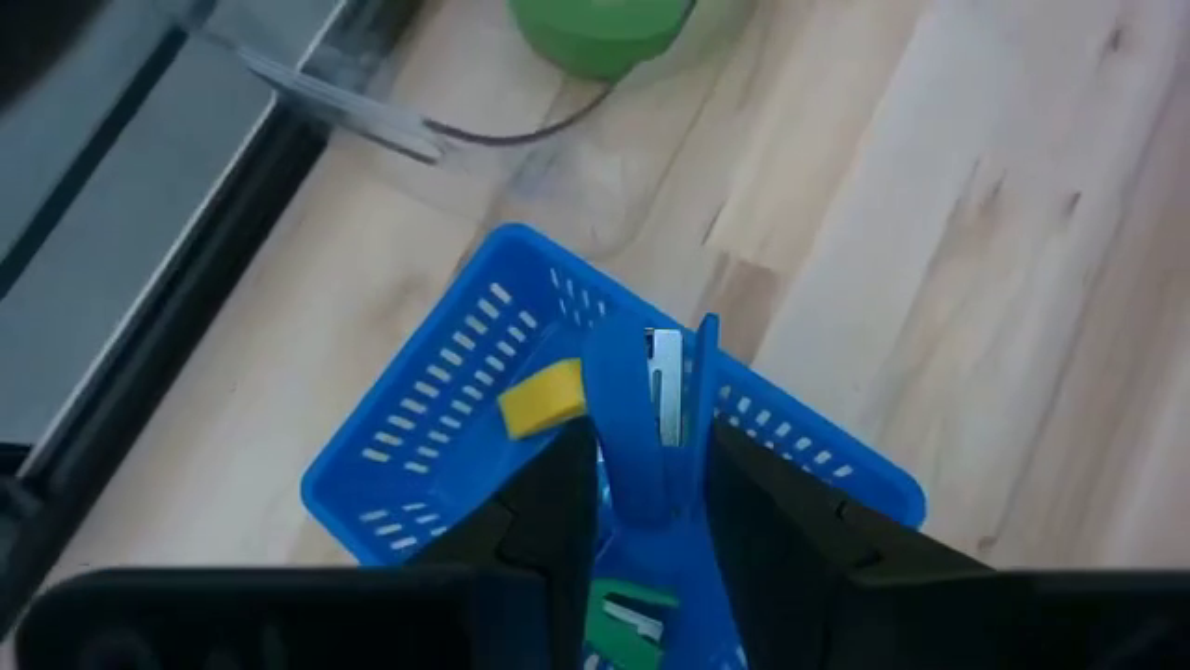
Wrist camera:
toward the blue basket at (482, 402), the camera-relative depth direction for the blue stapler: farther
Left/right direction to push the blue stapler to the blue basket at (482, 402): left.
